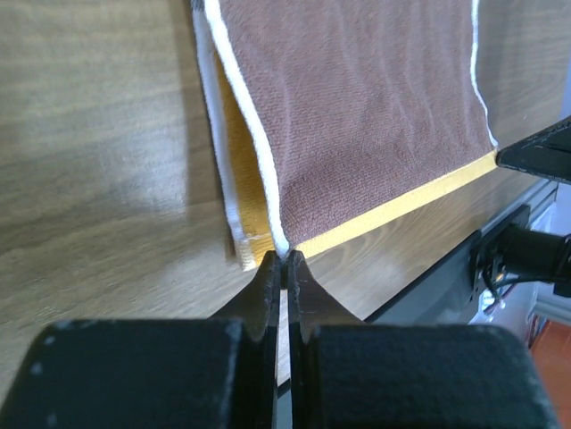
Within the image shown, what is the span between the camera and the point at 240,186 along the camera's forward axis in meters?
0.164

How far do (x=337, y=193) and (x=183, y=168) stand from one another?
0.088 m

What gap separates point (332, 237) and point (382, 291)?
102mm

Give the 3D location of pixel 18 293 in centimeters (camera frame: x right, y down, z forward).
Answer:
(-8.9, 2.8, 11.5)

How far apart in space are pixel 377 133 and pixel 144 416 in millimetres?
210

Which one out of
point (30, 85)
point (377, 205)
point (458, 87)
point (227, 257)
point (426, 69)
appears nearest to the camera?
point (30, 85)

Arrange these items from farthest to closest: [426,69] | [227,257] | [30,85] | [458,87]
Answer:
[458,87], [426,69], [227,257], [30,85]

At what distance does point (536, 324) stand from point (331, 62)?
0.842 metres

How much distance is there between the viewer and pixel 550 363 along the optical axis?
734mm

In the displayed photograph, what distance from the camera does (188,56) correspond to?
0.457 feet

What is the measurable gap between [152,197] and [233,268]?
0.055 m

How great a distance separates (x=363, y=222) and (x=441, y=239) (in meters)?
0.154

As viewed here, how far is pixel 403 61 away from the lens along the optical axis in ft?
0.752

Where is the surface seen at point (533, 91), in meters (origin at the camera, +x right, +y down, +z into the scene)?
(0.322, -0.154, 0.450)

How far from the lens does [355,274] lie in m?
0.249

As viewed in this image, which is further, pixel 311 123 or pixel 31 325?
pixel 311 123

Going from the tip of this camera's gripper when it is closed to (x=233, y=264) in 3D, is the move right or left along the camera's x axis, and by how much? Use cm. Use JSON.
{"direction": "left", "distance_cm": 2.5}

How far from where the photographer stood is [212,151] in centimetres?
15.4

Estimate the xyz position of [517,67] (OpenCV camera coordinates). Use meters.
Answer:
(0.260, -0.161, 0.390)

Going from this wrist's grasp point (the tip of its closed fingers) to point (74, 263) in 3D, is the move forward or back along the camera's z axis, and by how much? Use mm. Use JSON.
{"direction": "back", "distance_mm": 25}

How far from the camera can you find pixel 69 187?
120 millimetres

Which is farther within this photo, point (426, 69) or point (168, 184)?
point (426, 69)

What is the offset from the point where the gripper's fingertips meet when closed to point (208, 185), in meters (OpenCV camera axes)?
(-0.033, -0.029, 0.006)

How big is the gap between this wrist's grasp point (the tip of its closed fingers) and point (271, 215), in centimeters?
1.9

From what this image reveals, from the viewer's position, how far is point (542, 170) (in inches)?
10.67

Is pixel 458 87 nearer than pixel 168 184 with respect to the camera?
No

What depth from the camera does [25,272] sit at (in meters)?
0.115
